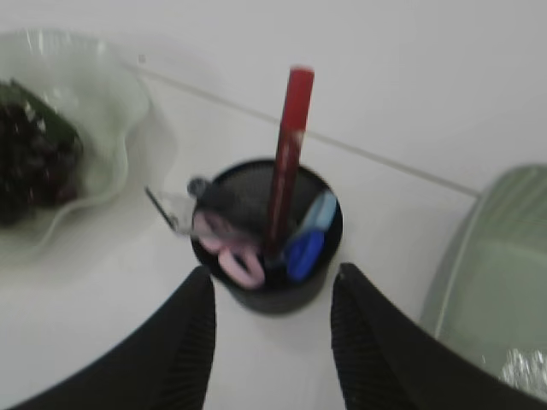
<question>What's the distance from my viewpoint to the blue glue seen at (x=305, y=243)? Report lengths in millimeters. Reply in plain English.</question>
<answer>The depth of the blue glue seen at (x=305, y=243) is 207 millimeters.</answer>
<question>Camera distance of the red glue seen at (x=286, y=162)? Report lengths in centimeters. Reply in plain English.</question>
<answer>The estimated depth of the red glue seen at (x=286, y=162) from the camera is 19.3 centimeters.</answer>
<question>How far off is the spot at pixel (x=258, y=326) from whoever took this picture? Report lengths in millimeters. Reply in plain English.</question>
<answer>The camera is separated from the spot at pixel (x=258, y=326) by 303 millimeters.</answer>
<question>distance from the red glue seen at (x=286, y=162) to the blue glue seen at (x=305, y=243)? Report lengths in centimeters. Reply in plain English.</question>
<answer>The actual distance between the red glue seen at (x=286, y=162) and the blue glue seen at (x=305, y=243) is close to 4.3 centimeters.</answer>
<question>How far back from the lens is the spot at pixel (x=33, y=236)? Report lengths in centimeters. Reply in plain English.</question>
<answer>The spot at pixel (x=33, y=236) has a depth from the camera of 34.4 centimeters.</answer>
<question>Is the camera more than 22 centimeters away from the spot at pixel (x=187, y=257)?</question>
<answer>yes</answer>
